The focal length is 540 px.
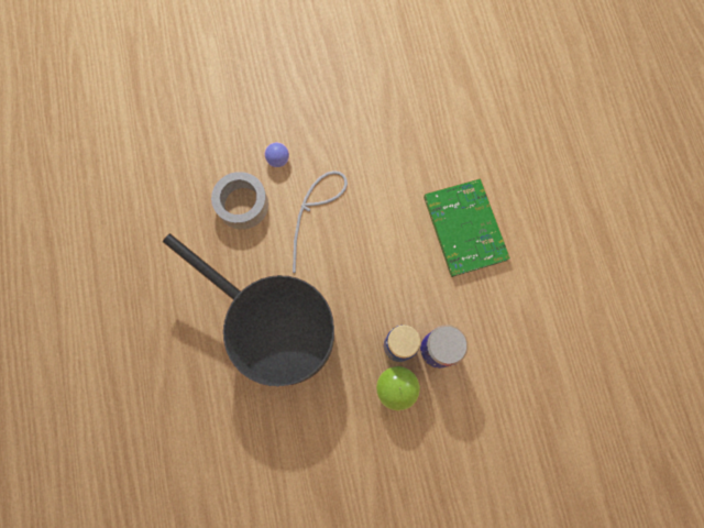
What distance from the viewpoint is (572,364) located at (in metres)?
1.067

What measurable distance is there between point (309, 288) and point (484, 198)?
418 millimetres

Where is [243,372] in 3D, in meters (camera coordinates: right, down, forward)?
(-0.192, 0.192, 0.956)

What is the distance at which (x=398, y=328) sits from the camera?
0.973 meters

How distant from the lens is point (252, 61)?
1222mm

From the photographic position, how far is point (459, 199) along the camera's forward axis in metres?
1.125

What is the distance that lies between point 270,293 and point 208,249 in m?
0.161

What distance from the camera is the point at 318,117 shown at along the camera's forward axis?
1.190 meters

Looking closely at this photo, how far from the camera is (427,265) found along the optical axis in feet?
3.651

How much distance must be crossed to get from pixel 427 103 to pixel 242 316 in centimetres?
61.6

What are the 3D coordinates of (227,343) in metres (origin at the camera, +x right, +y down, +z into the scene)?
(-0.225, 0.144, 0.970)

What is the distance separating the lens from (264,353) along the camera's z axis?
106.6 cm

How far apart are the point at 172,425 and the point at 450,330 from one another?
0.562 metres

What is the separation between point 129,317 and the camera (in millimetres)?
1086

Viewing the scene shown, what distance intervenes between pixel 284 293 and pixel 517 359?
19.18 inches

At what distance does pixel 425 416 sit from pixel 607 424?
357 mm

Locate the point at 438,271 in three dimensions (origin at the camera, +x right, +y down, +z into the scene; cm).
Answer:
(17.9, 1.5, 111.0)

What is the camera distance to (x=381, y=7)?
4.122 feet
